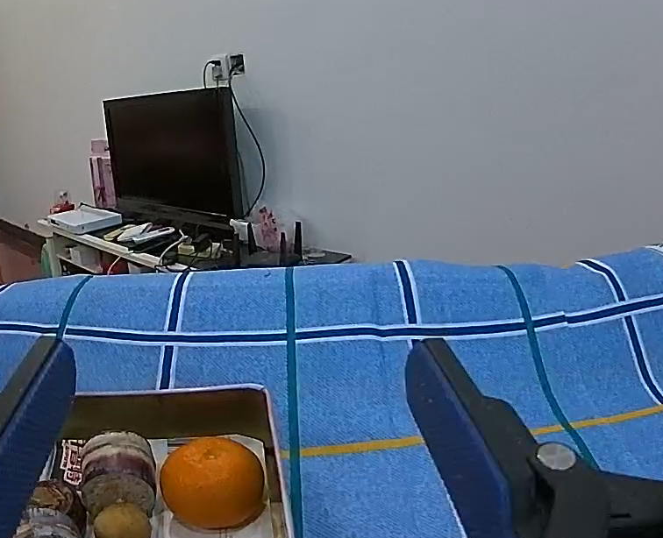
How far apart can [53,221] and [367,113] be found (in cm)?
148.4

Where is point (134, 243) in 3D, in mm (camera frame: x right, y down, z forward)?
(-699, -85, 1831)

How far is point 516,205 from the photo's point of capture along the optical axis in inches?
51.31

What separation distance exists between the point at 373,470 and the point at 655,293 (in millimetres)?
237

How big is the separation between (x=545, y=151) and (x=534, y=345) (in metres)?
1.02

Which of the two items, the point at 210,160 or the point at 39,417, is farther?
the point at 210,160

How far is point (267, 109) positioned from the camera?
1710mm

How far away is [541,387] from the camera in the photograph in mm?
315

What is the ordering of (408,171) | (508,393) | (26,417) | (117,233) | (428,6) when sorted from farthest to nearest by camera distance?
1. (117,233)
2. (408,171)
3. (428,6)
4. (508,393)
5. (26,417)

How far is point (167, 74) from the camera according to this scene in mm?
1975

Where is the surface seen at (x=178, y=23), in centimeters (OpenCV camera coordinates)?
(-57.0, -94.2, 185.2)

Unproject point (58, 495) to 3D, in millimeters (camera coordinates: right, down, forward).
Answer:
(-118, 108, 207)

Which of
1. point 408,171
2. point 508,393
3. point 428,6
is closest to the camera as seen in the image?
point 508,393

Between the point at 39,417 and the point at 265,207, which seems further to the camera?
the point at 265,207

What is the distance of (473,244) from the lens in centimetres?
140.9

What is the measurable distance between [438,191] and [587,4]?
2.065ft

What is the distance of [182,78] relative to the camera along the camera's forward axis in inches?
75.82

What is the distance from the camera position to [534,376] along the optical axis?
1.049 feet

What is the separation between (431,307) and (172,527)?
20.7 centimetres

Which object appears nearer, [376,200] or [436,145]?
[436,145]

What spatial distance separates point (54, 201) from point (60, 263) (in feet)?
2.74

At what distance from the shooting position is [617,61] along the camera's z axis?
103.8cm

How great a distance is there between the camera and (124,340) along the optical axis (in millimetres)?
331
